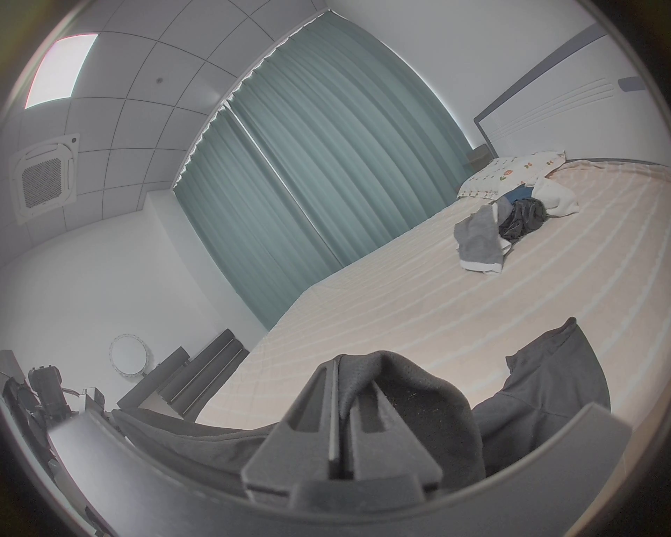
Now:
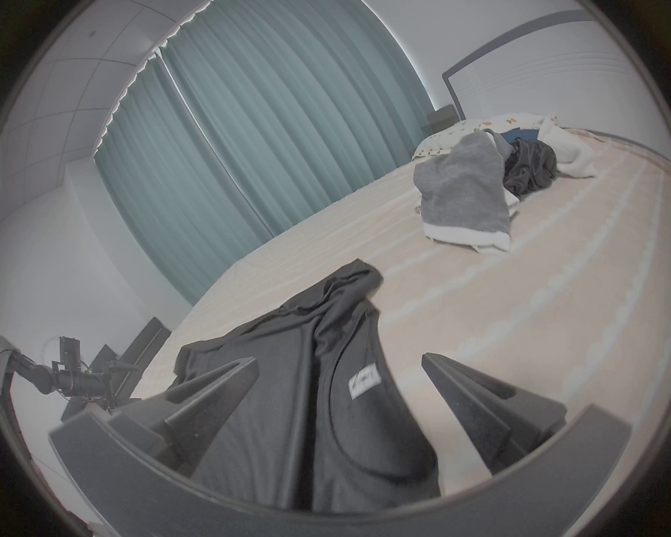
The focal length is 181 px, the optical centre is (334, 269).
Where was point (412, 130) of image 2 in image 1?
[455, 169]
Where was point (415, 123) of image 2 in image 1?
[456, 163]
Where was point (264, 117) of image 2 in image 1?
[331, 167]
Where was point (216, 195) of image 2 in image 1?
[293, 230]
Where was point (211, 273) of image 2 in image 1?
[283, 295]
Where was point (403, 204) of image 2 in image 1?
[450, 245]
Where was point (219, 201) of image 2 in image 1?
[295, 235]
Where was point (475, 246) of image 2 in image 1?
[484, 271]
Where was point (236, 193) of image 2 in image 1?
[310, 229]
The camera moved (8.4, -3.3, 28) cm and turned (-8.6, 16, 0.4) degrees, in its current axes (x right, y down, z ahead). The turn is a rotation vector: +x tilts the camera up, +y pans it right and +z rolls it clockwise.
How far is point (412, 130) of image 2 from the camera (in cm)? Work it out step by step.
Match in image 1: (455, 169)
Lens distortion: too large to triangulate
Depth ~ 116.5 cm
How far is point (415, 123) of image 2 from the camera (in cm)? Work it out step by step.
Match in image 1: (456, 163)
Lens distortion: too large to triangulate
Depth ~ 113.3 cm
